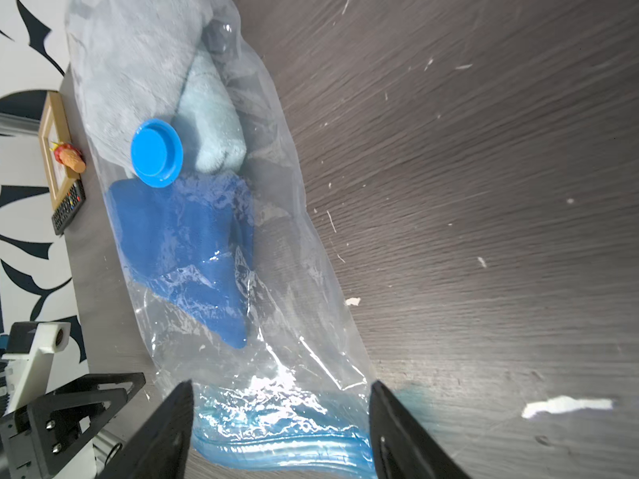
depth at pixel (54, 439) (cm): 22.0
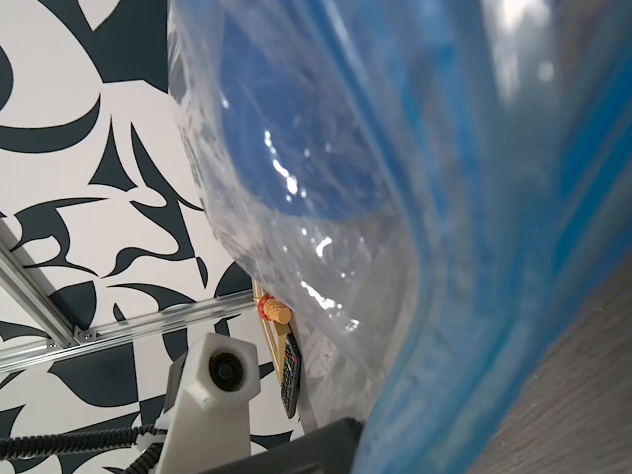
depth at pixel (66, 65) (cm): 48.7
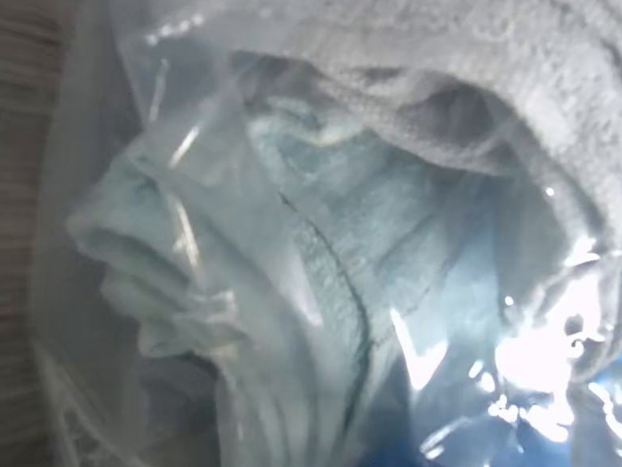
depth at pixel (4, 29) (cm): 9.7
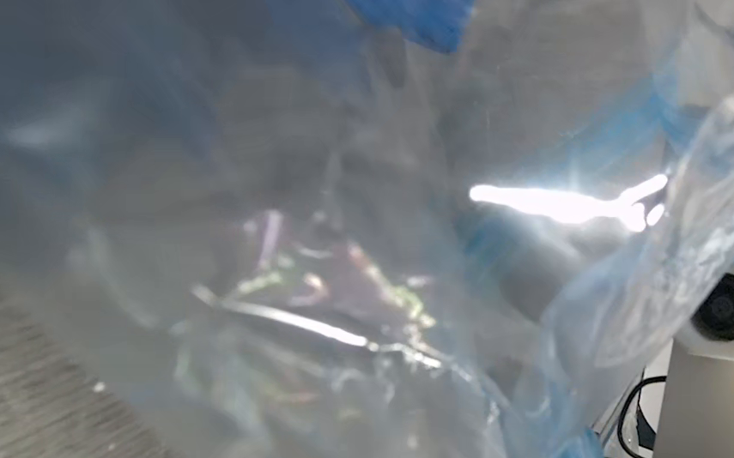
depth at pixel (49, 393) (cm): 13.4
